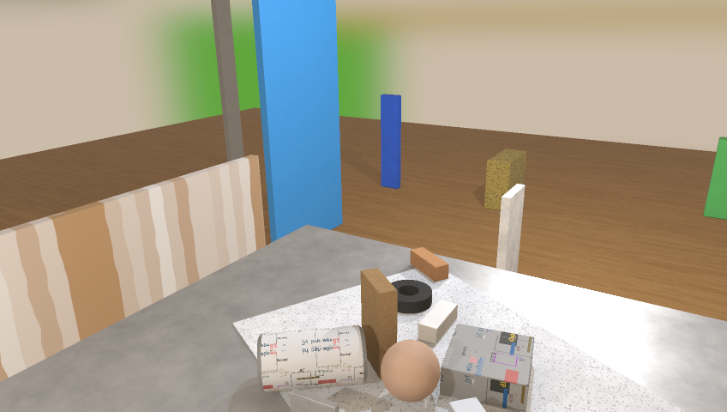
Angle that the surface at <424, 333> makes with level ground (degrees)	90
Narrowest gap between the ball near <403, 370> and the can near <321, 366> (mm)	15
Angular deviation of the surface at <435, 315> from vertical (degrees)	90
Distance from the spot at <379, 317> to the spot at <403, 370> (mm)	67
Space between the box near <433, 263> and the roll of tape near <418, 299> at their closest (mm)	43
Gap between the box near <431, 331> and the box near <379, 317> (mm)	57
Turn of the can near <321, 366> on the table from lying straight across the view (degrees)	7
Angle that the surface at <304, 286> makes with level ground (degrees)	0
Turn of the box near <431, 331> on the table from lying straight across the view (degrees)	59
